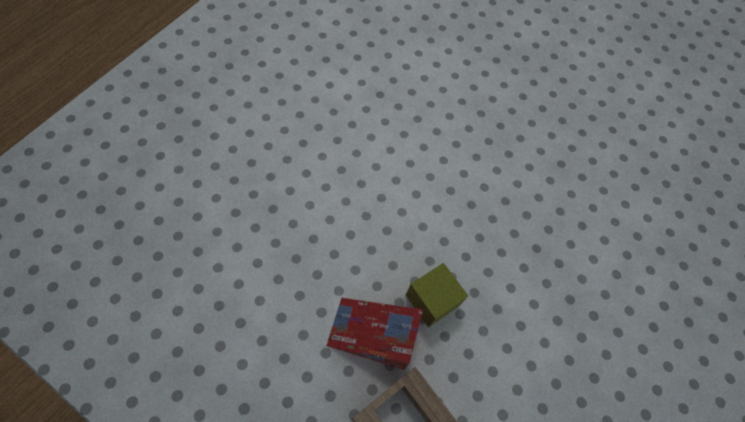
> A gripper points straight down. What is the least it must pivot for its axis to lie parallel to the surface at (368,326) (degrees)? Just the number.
61
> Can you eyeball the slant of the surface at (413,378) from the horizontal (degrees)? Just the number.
0
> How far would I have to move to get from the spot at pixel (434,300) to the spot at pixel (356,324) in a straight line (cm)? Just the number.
7.7
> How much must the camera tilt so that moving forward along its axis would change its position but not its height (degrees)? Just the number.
65
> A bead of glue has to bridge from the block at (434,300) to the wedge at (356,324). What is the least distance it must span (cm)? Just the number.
0.5
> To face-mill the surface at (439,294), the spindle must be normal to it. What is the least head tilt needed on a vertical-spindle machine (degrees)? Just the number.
0
